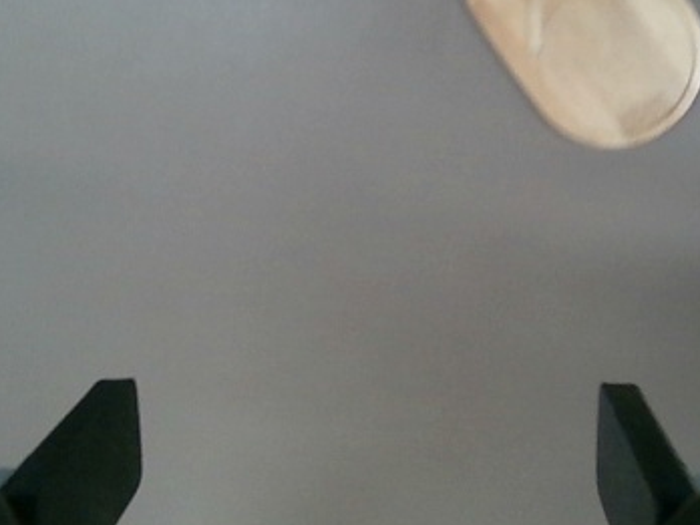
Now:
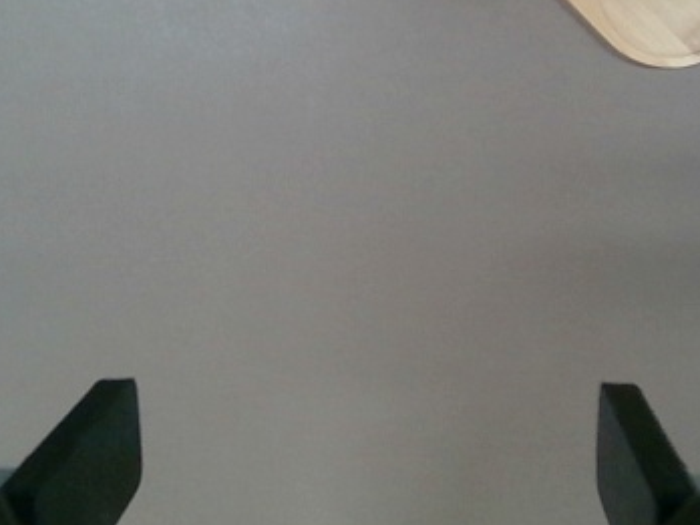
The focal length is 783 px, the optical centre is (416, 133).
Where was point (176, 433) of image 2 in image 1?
hidden
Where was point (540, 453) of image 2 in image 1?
[421, 504]
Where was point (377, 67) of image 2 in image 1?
[310, 102]
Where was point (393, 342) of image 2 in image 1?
[291, 375]
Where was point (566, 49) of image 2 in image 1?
[500, 111]
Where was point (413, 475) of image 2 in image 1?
[294, 507]
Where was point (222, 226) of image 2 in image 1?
[137, 237]
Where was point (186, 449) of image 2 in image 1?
hidden
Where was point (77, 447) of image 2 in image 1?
on the gripper
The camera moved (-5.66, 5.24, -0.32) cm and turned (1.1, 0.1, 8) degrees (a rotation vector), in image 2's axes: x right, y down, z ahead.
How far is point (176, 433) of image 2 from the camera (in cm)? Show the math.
Same point in image 1: hidden, so can't triangulate
Depth by eye ≈ 66.2 cm
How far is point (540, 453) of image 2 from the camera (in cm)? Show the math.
Same point in image 1: (421, 504)
Lens distortion: small
With the camera's turn undone = (421, 504) rotated by (-1.1, -0.1, -8) degrees = (473, 518)
Shift in x = 473 - 540 = -67 px
Pixels from centre = 473 - 416 = 57 px
Depth = (focal length * move right - pixels from centre * move ahead) / shift = (783 * (-5.66) - 57 * (-0.32)) / (-67) = (-4431.78 - (-18.24)) / (-67) = -4413.54 / (-67) = 65.9 cm
